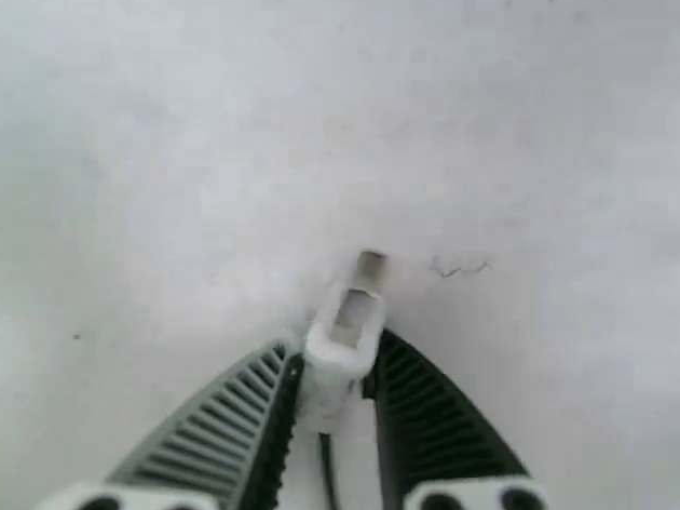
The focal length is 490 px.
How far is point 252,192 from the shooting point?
0.345 feet

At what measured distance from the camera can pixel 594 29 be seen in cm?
8.2

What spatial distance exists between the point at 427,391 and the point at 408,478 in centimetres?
2.1

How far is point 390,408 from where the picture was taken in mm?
104

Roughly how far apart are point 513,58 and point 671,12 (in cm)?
2.5

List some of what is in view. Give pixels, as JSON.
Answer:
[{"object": "white two-prong plug", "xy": [345, 323]}, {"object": "metal prong", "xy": [370, 268]}]

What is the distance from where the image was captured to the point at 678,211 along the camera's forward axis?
10.1cm

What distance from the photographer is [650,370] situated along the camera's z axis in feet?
0.421

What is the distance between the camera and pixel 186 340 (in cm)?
12.3

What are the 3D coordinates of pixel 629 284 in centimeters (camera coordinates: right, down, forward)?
(6.6, 0.7, 11.3)

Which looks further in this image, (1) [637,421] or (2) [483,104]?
(1) [637,421]

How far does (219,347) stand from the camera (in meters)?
0.124

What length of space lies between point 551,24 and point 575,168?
0.090ft

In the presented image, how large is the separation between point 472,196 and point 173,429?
7.4cm

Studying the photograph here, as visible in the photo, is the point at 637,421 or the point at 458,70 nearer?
the point at 458,70

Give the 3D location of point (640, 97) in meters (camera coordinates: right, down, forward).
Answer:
(0.054, -0.028, 0.089)

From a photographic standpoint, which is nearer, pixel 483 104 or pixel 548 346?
pixel 483 104

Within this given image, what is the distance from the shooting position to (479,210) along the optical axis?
101mm
